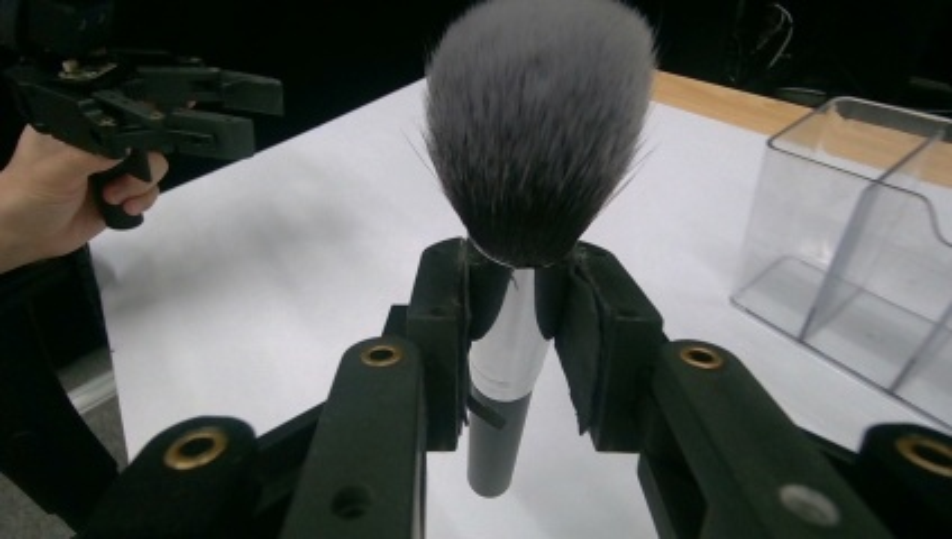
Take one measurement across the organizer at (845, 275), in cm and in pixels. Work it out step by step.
Physical span ≈ 12.6 cm
Edges: (841, 99), (841, 364)
Span in the image = 364 − 99 = 265 px
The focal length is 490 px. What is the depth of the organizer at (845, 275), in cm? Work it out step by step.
Depth = focal length × physical span / span in the image = 490 × 12.6 / 265 = 23.3 cm
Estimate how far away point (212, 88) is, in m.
0.324
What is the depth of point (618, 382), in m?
0.080
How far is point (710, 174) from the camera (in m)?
0.372
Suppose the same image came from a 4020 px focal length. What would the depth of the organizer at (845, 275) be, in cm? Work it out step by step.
Depth = focal length × physical span / span in the image = 4020 × 12.6 / 265 = 191.1 cm
